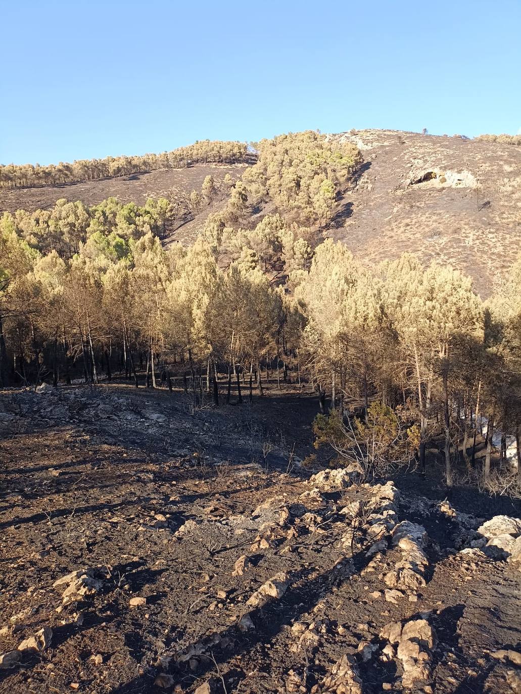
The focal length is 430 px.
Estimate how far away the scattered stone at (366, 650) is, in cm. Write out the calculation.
Endpoints: (365, 641), (365, 662)
Real size ≈ 26.1 cm
Size in the image = 662 - 641 = 21 px
Depth = focal length · real size / size in the image = 430 · 26.1 / 21 = 534.4 cm
